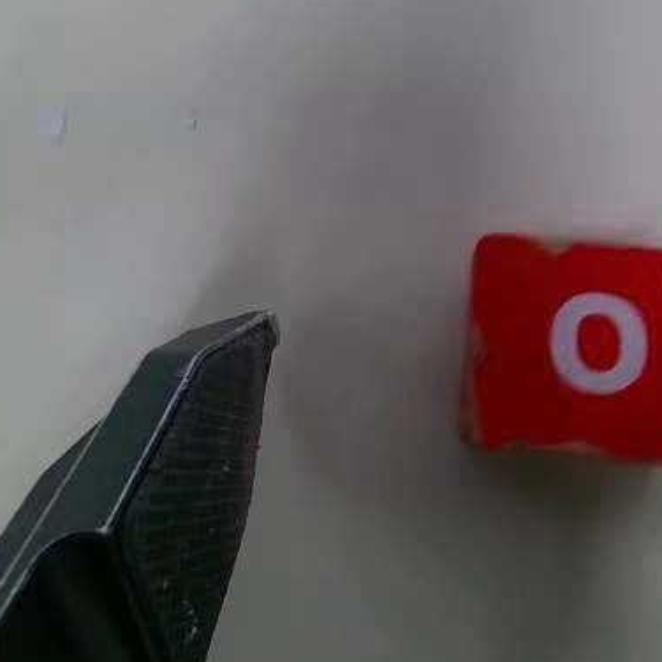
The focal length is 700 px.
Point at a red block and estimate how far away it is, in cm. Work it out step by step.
Location: (576, 358)
Endpoints: (573, 452), (587, 244)
Size in pixels = √((587 − 573)² + (452 − 244)²) = 208 px
True size ≈ 2.9 cm
Distance from the camera = focal length × true size / size in pixels = 700 × 2.9 / 208 = 9.8 cm
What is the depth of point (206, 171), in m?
0.114
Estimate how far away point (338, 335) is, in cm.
10.7
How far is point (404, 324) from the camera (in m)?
0.108
